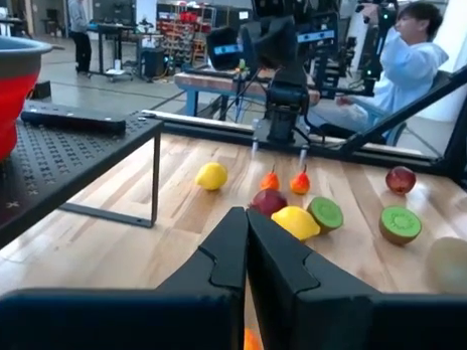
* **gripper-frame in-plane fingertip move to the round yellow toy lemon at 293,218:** 8.9 cm to the right / 13.9 cm down
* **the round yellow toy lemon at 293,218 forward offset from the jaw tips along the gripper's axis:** 26.8 cm
